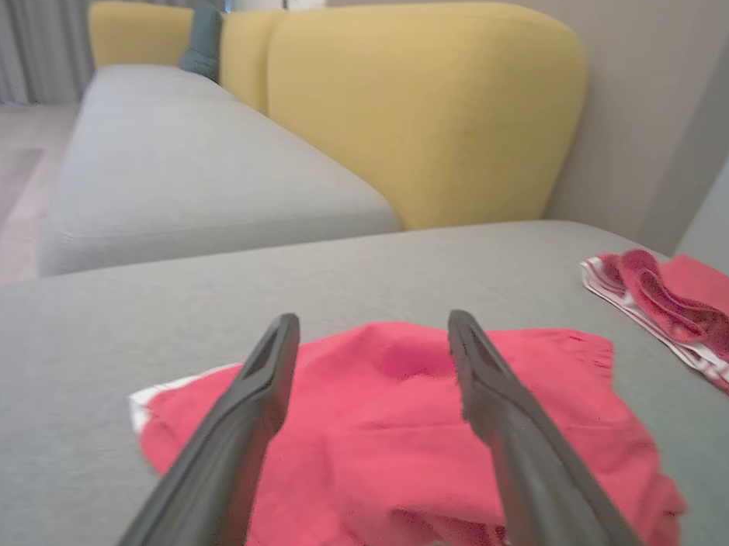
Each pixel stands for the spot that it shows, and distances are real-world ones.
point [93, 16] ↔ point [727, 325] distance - 301.0 cm
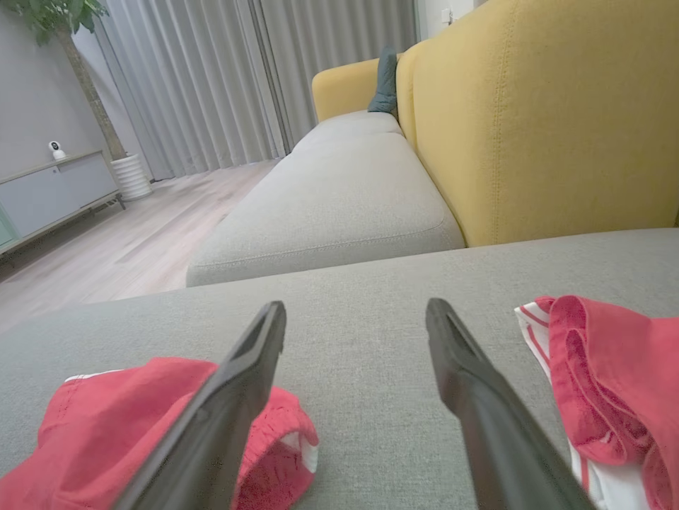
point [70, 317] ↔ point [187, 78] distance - 377.3 cm
